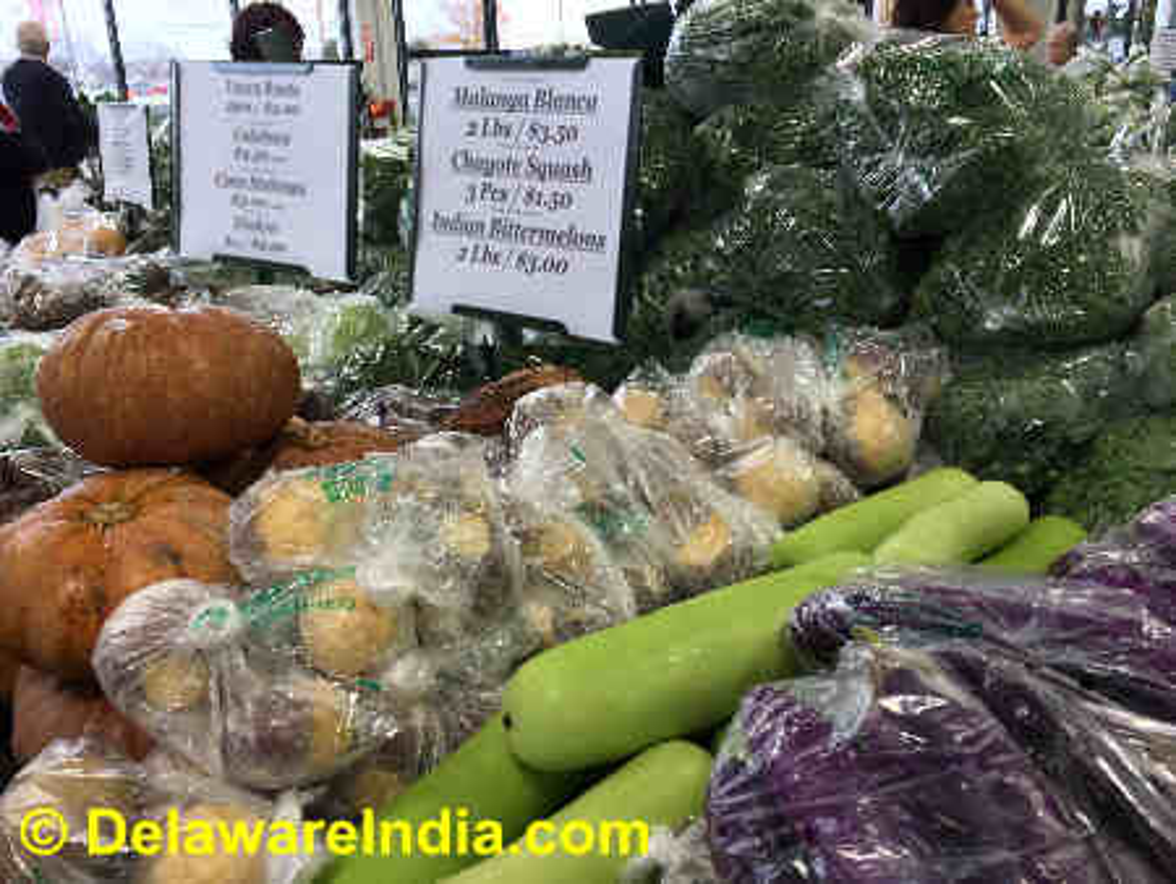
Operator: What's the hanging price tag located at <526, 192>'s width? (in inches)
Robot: 8.8 in
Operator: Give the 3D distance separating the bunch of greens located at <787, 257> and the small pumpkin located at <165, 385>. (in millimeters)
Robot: 660 mm
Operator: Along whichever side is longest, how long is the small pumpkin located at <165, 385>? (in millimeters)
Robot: 226 mm
